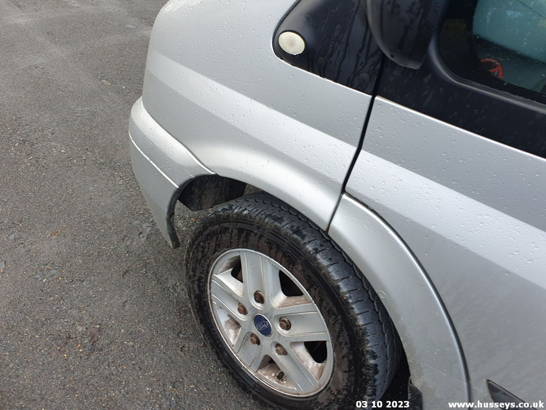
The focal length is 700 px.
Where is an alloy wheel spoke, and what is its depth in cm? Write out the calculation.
Pixel: (260, 277)
Edge pixels: (244, 251), (273, 299)
Span in the image = sqrt((273 - 244)^2 + (299 - 251)^2) = 56 px
True span ≈ 15.0 cm
Distance = focal length * true span / span in the image = 700 * 15.0 / 56 = 187.5 cm
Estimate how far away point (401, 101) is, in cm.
151.9
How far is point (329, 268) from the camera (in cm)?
170.4
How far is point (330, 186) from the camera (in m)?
1.640
